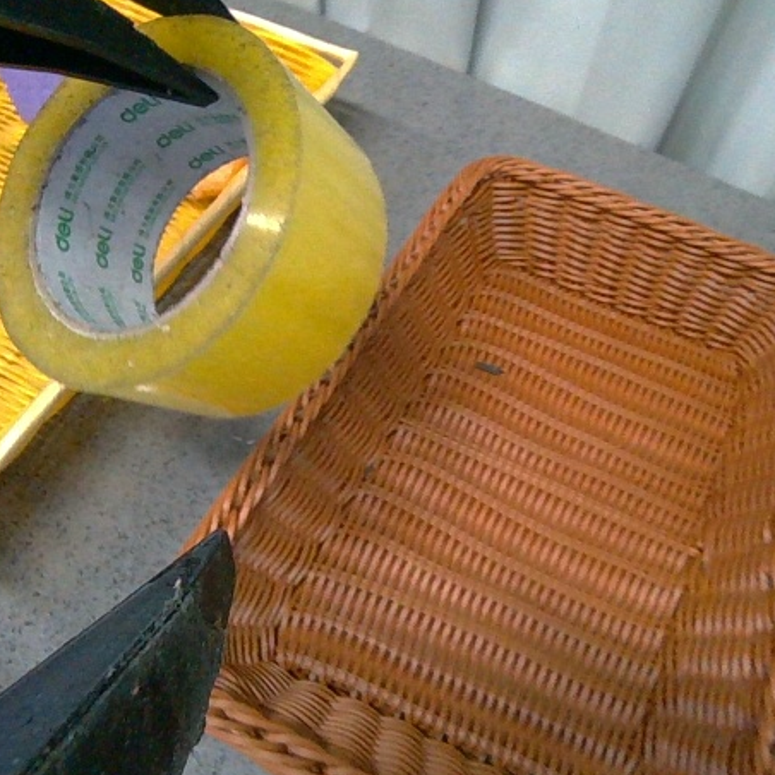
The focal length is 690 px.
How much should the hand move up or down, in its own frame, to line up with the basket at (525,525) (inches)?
Go 6.3 inches down.
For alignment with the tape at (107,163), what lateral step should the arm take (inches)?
Estimate: 4.6 inches to the left.
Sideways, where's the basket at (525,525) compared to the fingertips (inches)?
About 1.2 inches to the right, I think.
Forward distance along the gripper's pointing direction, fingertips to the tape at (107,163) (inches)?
That'd be 5.9 inches.
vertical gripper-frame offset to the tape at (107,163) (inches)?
It's 1.0 inches up.
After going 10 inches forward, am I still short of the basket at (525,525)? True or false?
False
